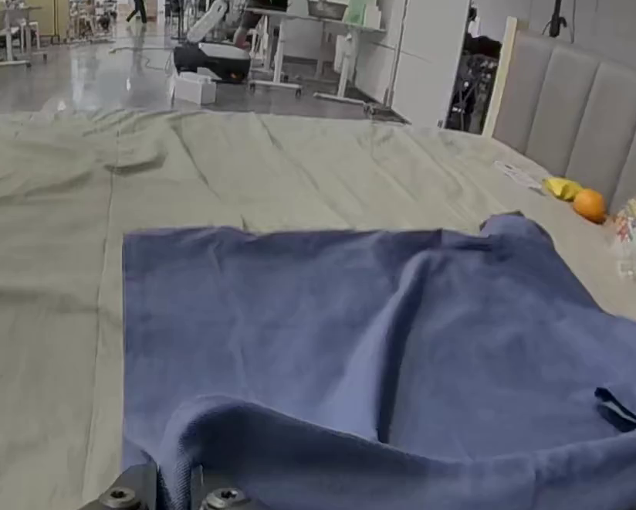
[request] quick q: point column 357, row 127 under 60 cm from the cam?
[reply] no
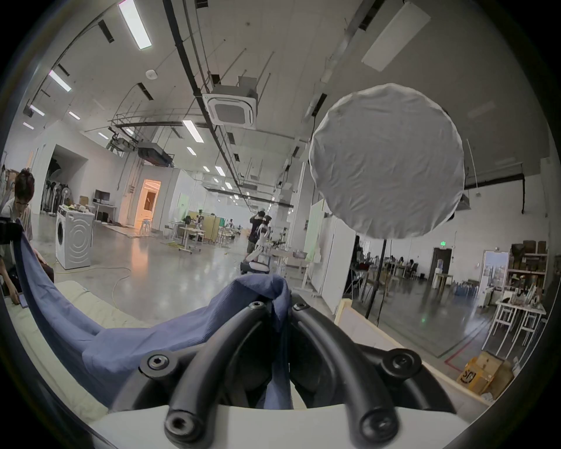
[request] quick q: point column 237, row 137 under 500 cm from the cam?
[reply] no
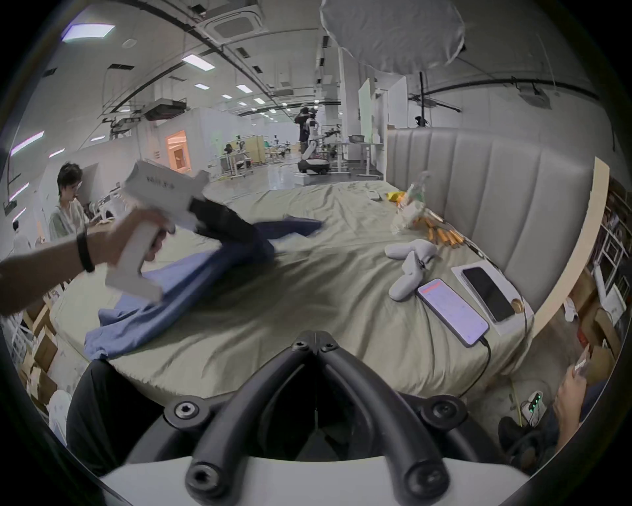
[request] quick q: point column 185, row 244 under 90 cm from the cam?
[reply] yes
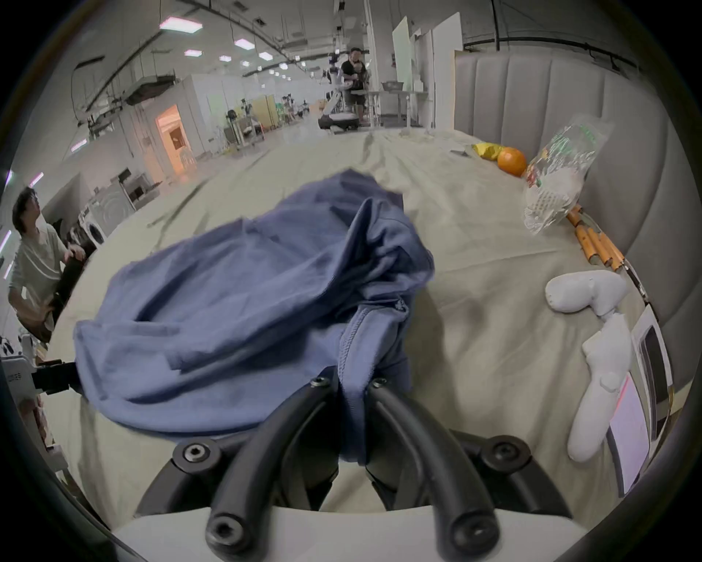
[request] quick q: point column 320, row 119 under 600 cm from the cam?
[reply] yes
